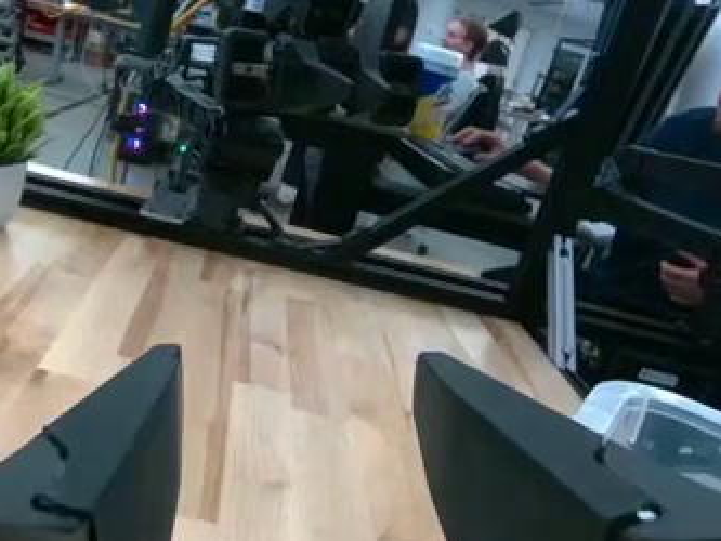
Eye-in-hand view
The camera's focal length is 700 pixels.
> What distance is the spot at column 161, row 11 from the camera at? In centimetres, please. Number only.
77.7
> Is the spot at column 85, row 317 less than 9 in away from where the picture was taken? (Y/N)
N
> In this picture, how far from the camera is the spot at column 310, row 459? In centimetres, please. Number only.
37.1
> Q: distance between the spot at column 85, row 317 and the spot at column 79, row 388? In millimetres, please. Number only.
82
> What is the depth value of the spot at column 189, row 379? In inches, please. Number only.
16.0
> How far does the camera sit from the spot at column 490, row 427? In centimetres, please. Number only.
8.5
